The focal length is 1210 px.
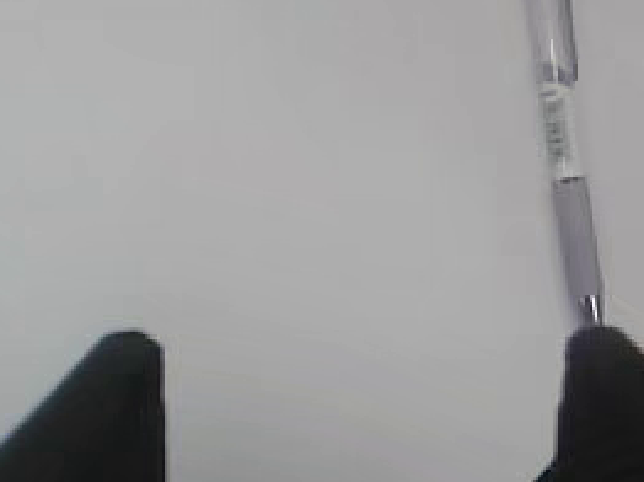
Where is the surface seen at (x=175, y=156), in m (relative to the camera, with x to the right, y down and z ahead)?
(-0.048, -0.028, 0.396)

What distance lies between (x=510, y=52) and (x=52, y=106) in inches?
6.18

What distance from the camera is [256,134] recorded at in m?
0.401

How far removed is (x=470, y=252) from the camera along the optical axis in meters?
0.409

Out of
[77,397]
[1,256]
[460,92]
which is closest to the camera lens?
[77,397]

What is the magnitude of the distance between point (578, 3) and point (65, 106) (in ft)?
0.599

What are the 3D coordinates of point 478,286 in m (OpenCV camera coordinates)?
(0.052, 0.015, 0.408)

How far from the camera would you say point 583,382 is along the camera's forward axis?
0.109 m

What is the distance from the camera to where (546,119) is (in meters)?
0.413

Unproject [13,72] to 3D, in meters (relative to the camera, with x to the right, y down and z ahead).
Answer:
(-0.100, -0.055, 0.391)

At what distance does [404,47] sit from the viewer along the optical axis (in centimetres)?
41.2

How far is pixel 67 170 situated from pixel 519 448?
0.173 m

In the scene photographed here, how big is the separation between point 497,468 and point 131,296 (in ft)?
0.430

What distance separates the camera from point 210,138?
0.399 meters

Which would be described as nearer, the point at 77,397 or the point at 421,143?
the point at 77,397

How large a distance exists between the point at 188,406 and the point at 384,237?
8.3cm

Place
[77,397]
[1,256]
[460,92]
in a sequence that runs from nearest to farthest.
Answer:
[77,397], [1,256], [460,92]

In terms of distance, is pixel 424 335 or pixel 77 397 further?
pixel 424 335

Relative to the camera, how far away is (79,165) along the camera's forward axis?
391 millimetres

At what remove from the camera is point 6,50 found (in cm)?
39.1

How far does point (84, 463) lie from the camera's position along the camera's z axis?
0.094 m

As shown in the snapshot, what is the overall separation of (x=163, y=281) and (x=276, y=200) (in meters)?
0.045

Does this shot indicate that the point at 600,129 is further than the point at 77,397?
Yes
